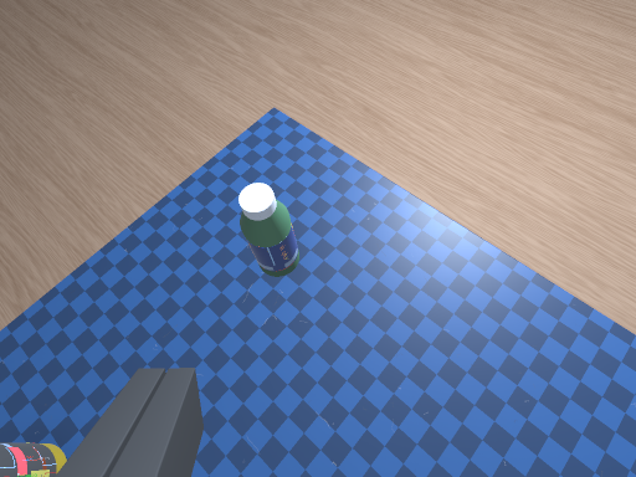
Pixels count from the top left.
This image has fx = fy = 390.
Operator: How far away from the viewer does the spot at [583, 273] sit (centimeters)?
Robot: About 102 cm from the camera.
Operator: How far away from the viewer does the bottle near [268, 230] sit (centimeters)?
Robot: About 34 cm from the camera.
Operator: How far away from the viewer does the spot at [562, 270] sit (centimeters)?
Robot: About 103 cm from the camera.
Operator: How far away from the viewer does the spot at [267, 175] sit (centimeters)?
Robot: About 48 cm from the camera.
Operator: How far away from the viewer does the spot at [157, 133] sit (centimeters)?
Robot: About 137 cm from the camera.
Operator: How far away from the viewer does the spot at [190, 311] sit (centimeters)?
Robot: About 41 cm from the camera.
